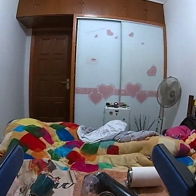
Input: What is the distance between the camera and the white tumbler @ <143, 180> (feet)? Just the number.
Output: 1.7
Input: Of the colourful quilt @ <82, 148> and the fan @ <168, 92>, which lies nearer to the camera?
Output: colourful quilt
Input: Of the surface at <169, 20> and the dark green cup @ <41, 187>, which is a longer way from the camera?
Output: surface at <169, 20>
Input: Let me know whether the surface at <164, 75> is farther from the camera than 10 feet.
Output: no
